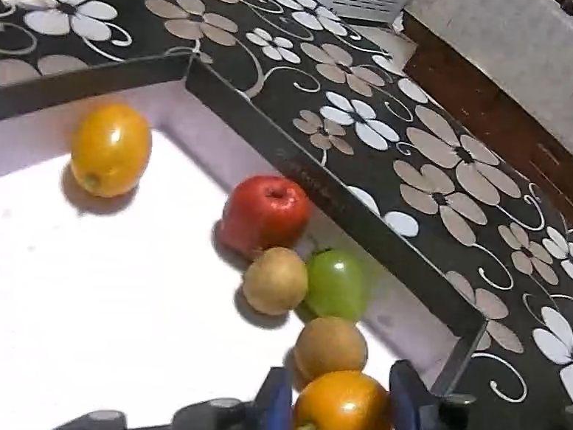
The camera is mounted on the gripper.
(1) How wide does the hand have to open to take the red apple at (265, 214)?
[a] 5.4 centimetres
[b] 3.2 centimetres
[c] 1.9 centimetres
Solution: [b] 3.2 centimetres
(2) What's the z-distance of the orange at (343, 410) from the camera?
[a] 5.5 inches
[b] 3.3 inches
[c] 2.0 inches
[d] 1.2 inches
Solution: [a] 5.5 inches
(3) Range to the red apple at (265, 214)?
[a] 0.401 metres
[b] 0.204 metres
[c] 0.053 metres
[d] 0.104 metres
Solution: [b] 0.204 metres
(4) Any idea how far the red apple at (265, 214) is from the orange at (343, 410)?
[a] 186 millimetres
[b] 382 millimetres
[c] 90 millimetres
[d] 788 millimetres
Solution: [c] 90 millimetres
